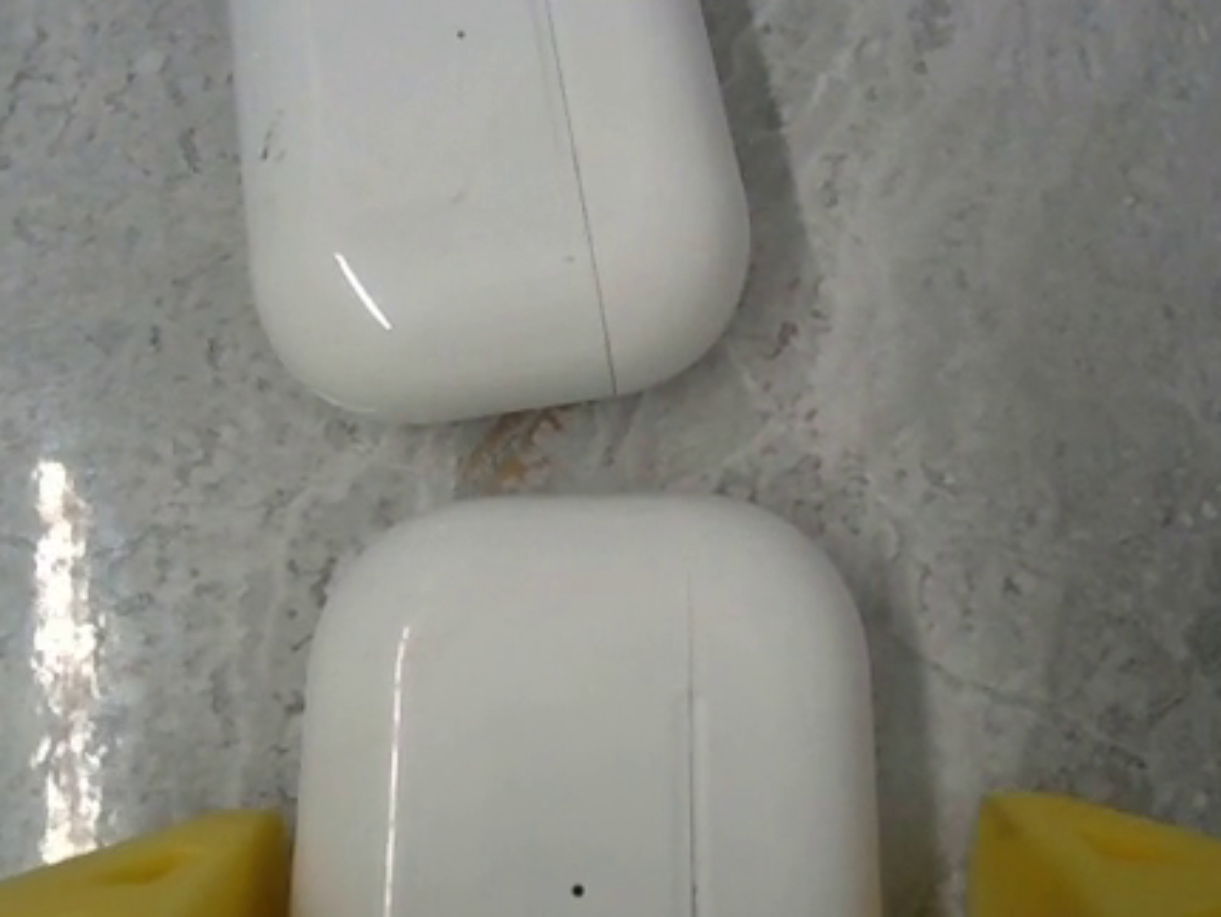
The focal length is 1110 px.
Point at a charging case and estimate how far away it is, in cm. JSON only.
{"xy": [498, 220], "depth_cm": 9.3}
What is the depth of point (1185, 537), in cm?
10.4
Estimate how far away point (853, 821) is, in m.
0.082
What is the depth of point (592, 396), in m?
0.100
